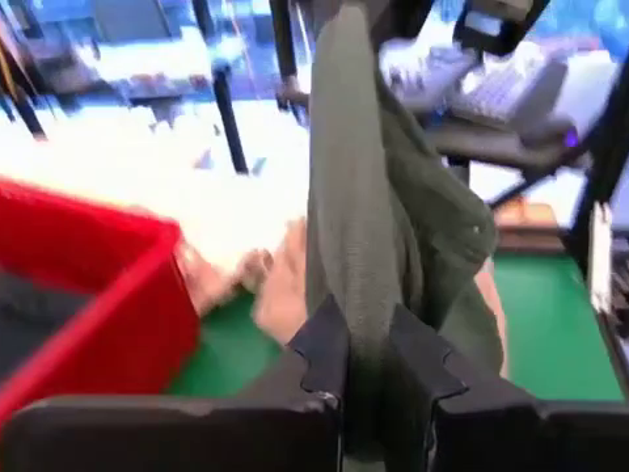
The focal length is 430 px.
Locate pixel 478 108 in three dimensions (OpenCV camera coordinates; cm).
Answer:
(35.4, -27.5, 91.8)

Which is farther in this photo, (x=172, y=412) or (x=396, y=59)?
(x=396, y=59)

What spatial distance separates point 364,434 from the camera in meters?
0.088

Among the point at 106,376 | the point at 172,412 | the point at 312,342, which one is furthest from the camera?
the point at 106,376

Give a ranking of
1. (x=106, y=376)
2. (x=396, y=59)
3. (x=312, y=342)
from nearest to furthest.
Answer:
(x=312, y=342)
(x=106, y=376)
(x=396, y=59)

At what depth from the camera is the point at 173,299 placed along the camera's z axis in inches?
22.87

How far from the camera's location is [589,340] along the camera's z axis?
0.575 metres

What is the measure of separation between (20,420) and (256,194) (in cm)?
80.1

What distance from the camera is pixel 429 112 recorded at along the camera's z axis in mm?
941

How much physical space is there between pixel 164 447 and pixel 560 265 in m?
0.765

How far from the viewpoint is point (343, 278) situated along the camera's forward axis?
98 mm

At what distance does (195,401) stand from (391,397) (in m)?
0.053

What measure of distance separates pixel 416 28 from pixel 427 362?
23.7 centimetres

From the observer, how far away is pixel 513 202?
796mm

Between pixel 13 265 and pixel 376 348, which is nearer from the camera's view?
pixel 376 348

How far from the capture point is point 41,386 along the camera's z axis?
400mm

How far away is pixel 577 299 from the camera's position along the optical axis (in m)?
0.627

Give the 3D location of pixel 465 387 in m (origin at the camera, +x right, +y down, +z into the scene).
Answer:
(0.022, 0.022, 0.061)

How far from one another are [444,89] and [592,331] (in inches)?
23.52

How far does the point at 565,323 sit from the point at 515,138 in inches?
16.02

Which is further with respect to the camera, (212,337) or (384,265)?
(212,337)

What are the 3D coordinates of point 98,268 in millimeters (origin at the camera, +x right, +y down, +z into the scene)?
(-353, 53, 685)

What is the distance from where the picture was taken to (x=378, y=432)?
0.089m
